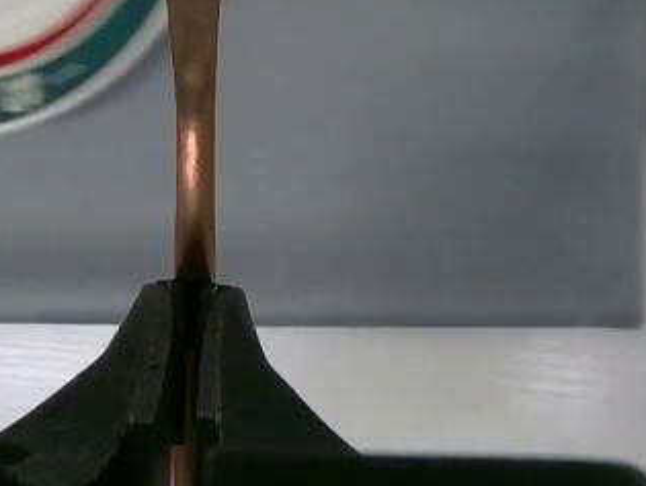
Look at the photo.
**Question:** What's the distance to point <374, 97> from the camera position? Roughly is fine. Write numbers in words.
**Answer:** Two hundred eighty-five millimetres

**Question:** I'd like the distance from the camera to point <7, 56>. Roughly is fine. Write numbers in words.
**Answer:** Two hundred seventy-nine millimetres

**Question:** Tell me how far into the scene point <21, 290> sits, measured from the camera. Roughly is fine. Write numbers in words.
**Answer:** Three hundred eight millimetres

**Question:** point <185, 290> or point <620, 443> nearer to camera
**Answer:** Point <185, 290>

**Question:** What's the z-distance of point <138, 386> from the camera? Roughly is fine. Write numbers in words.
**Answer:** Ninety-four millimetres

